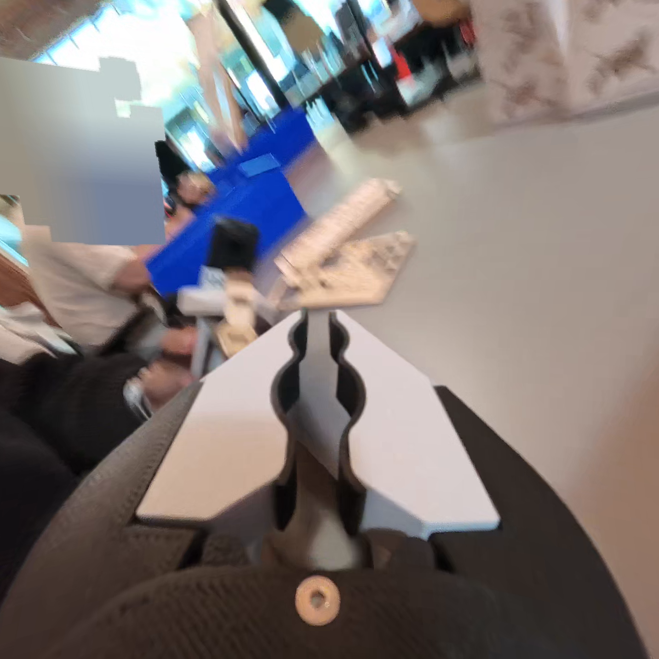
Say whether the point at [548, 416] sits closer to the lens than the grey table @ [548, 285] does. yes
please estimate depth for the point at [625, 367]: 179 millimeters
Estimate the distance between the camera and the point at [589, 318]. 209 millimeters
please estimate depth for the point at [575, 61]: 343 millimeters
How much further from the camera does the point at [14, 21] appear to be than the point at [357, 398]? 4326 millimeters
